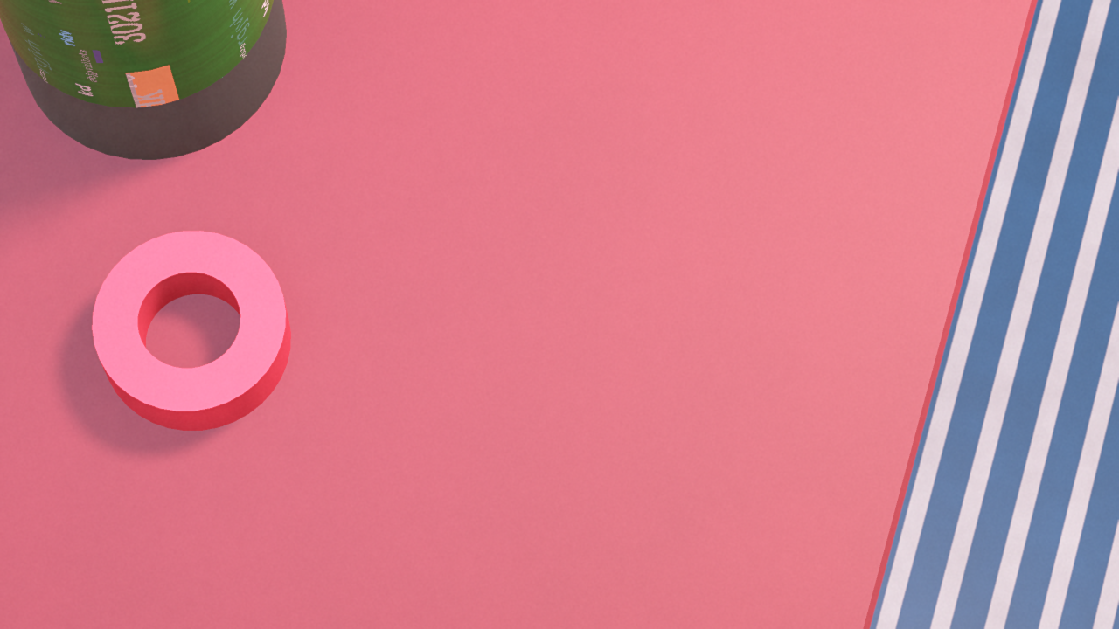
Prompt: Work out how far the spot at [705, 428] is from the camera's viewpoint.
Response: 876 mm

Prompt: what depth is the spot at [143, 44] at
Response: 832 mm

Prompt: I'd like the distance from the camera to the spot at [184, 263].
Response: 875 mm

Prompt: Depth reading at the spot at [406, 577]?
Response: 858 mm

